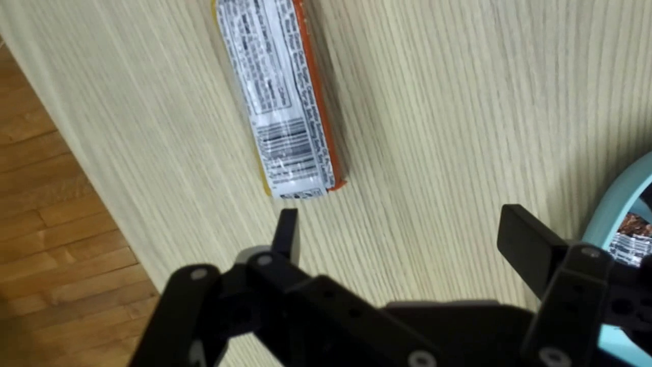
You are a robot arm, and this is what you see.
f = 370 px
I'm trying to figure out how much farther back point x=0, y=207 is than point x=421, y=223. Any idea? Tell me briefly. Around 30.4 inches, I think.
I'm trying to figure out how much farther back point x=179, y=261 is than point x=263, y=57. Any idea? Tell me briefly. Around 2.6 inches, I think.
camera to point x=221, y=104 distance pls
Tell me briefly. Somewhere near 8.2 inches.
